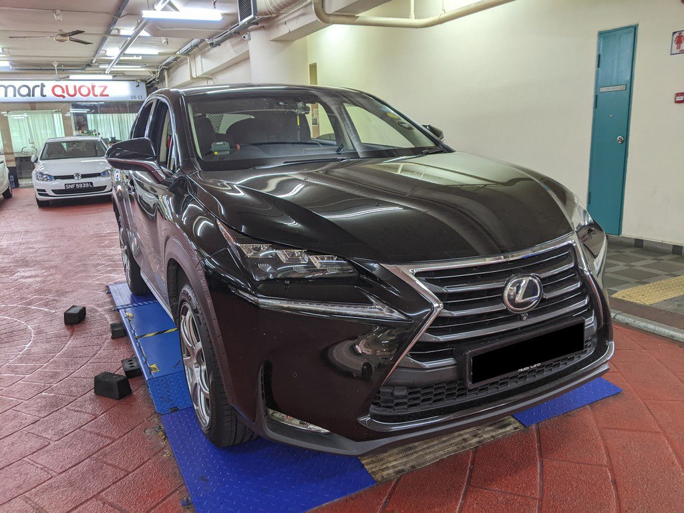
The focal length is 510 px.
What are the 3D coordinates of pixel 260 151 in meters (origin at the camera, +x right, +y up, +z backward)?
(-0.38, 0.49, -2.39)

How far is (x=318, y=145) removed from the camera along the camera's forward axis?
100 inches

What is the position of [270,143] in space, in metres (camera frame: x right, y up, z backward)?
(-0.34, 0.54, -2.46)

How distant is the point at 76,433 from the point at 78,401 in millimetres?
320

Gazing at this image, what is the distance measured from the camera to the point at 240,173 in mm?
2086

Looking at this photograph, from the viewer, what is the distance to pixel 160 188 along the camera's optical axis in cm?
231

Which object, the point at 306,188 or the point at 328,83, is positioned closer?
the point at 306,188

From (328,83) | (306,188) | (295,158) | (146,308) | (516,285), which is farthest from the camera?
(328,83)

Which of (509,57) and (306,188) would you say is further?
(509,57)

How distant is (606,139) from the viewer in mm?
5188

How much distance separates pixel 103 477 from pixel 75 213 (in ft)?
27.3

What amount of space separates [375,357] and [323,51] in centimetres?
993

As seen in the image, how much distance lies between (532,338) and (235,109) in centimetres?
176

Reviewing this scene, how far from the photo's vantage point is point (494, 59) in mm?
6258

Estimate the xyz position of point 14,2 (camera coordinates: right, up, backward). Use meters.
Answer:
(-5.98, 4.64, -9.36)

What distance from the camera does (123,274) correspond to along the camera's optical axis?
4828mm

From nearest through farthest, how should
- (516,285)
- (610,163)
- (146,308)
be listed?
(516,285) → (146,308) → (610,163)

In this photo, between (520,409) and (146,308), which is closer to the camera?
(520,409)

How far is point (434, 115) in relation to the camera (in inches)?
294

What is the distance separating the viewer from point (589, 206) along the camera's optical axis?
217 inches

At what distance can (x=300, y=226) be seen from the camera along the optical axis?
1587 millimetres

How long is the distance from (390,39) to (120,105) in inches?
537

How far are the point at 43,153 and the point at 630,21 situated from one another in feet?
33.6
